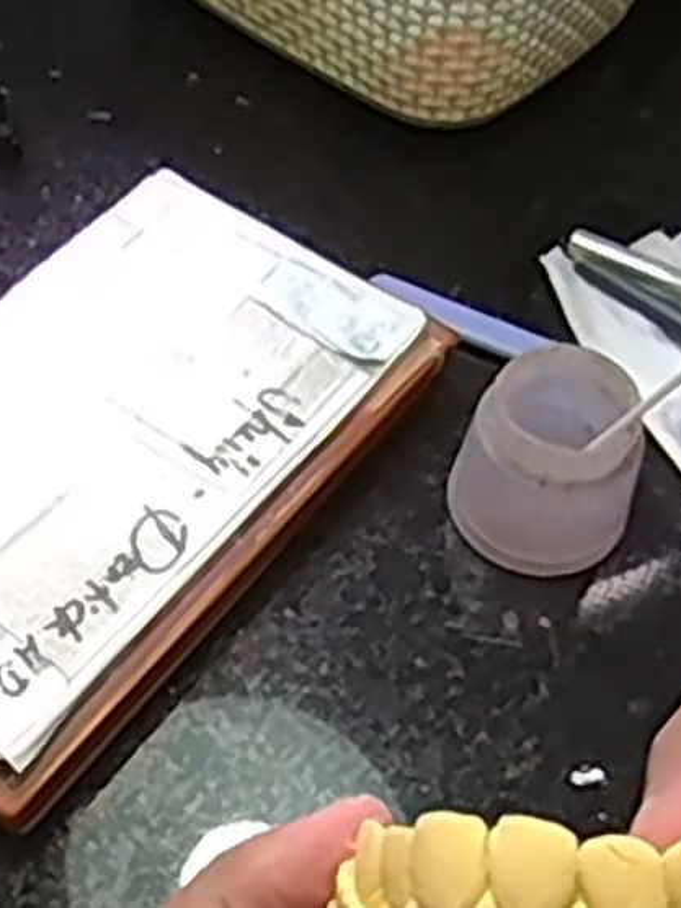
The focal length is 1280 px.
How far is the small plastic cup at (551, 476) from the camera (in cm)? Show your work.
Opposite edges: (548, 344), (548, 577)
Real span: about 5.1 cm
Span in the image = 577 - 344 = 233 px
Depth = focal length * real span / span in the image = 1280 * 5.1 / 233 = 28.0 cm
